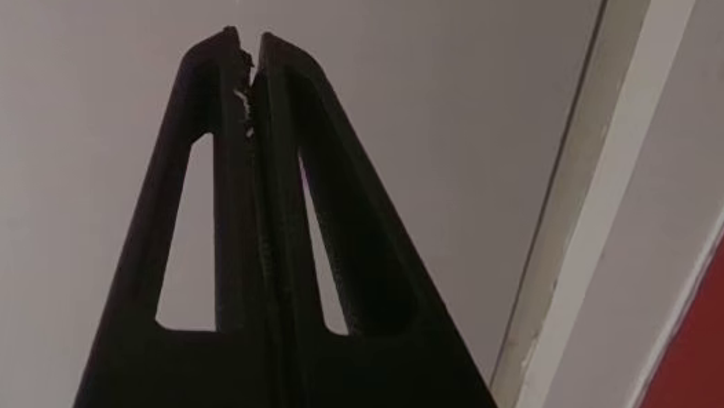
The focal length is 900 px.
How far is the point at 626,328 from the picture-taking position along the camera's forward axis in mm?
857

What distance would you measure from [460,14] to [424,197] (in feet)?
0.58

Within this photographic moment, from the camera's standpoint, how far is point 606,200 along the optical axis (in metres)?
0.74

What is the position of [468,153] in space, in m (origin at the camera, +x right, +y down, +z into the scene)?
(0.077, -0.040, 0.713)

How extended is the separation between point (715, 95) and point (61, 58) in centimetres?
44.4

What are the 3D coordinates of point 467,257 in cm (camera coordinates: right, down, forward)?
(8.5, 4.2, 80.9)

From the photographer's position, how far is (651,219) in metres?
0.75

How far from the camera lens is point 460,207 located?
0.76 m

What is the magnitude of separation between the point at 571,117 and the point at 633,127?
43 millimetres

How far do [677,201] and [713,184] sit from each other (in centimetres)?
2.8

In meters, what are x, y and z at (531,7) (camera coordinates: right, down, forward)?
(0.110, -0.132, 0.621)

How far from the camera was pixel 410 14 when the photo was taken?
0.60 meters

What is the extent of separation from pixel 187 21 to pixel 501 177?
11.53 inches

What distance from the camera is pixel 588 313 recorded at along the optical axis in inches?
32.75

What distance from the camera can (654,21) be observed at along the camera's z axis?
2.097 ft

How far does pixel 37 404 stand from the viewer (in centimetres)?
86.8

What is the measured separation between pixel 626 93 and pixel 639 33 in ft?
0.16

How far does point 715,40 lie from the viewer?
0.63 metres
